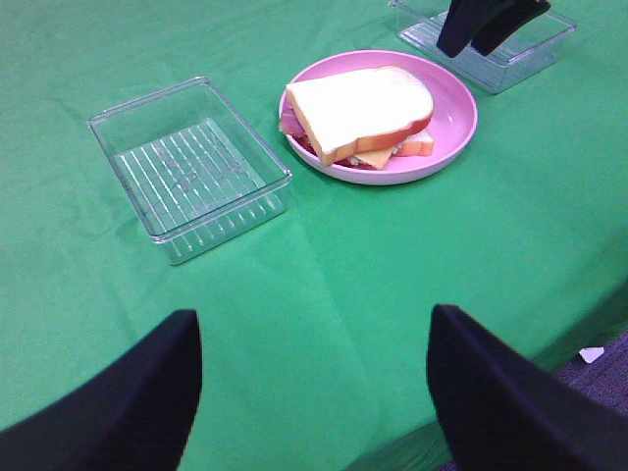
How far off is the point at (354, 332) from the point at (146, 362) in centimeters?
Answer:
31.2 centimeters.
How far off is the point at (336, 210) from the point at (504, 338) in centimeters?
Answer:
18.5 centimeters.
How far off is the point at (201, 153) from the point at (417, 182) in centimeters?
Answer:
23.2 centimeters.
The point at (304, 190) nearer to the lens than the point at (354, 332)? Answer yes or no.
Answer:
No.
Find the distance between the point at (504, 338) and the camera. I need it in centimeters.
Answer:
38.2 centimeters.
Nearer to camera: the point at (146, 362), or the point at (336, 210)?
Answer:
The point at (146, 362).
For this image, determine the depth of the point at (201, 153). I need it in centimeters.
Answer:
52.7 centimeters.
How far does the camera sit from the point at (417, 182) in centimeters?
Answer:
49.1 centimeters.
